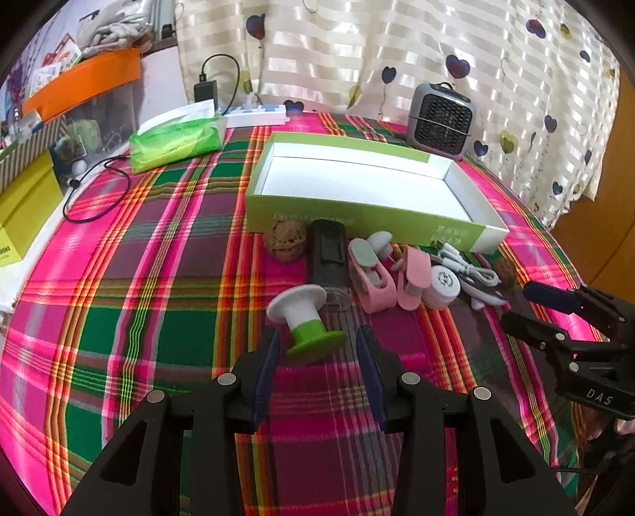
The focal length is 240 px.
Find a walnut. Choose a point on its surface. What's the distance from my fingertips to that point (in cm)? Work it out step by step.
Where the fingertips would meet: at (317, 333), depth ≈ 13.1 cm
Walnut: at (286, 240), depth ≈ 15.5 cm
Ahead = object depth - fingertip depth = 15.5 - 13.1 = 2.4 cm
Right of the fingertips ≈ -2.0 cm
Down from the fingertips ≈ -5.3 cm
Straight-line distance = √(ahead² + right² + down²) = √(2.4² + (-2.0)² + (-5.3)²) = 6.2 cm
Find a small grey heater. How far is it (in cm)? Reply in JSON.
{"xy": [441, 119], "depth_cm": 32.1}
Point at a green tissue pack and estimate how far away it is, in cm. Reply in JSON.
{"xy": [175, 139], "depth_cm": 25.1}
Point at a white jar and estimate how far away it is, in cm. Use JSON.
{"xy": [445, 282], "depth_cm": 15.2}
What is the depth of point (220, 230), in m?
0.188
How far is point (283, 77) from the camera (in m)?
0.384
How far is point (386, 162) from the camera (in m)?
0.283
